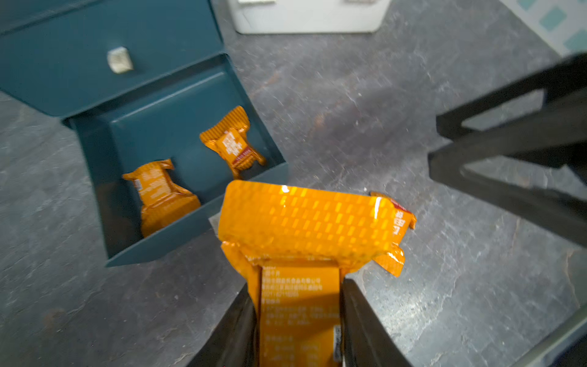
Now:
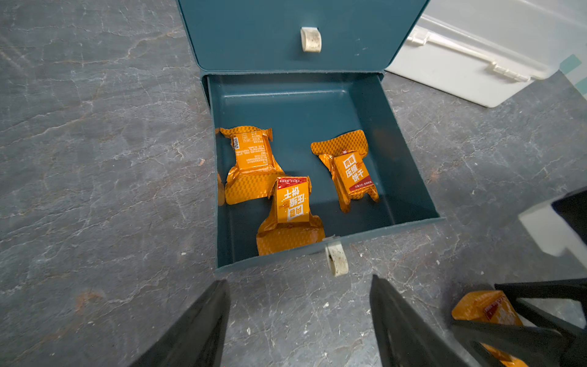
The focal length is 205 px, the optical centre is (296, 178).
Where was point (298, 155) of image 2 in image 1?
[192, 149]
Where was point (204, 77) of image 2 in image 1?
[65, 121]
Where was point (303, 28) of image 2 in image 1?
[108, 53]
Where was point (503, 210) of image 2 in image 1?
[385, 129]
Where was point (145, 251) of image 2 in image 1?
[84, 270]
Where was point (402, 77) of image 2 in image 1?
[281, 34]
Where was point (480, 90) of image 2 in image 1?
[352, 20]
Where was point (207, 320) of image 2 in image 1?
on the gripper
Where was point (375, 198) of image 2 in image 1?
[261, 162]
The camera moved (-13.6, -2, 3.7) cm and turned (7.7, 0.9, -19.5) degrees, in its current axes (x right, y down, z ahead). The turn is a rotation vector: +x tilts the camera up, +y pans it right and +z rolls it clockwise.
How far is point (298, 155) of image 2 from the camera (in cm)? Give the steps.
Match in image 1: (192, 149)
Lens distortion: small
Corrected for the turn = (192, 149) rotated by (-7.7, -0.9, 19.5) degrees = (201, 143)
Shift in x = 201 - 298 = -97 px
Pixels from centre = 201 - 296 = -95 px
Depth = (focal length * move right - pixels from centre * move ahead) / shift = (205 * (-13.6) - (-95) * 3.7) / (-97) = (-2788 - (-351.5)) / (-97) = -2436.5 / (-97) = 25.1 cm
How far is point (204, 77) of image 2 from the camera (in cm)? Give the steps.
Match in image 1: (65, 121)
Lens distortion: small, but non-square pixels can throw off triangulation
Depth ~ 18.8 cm
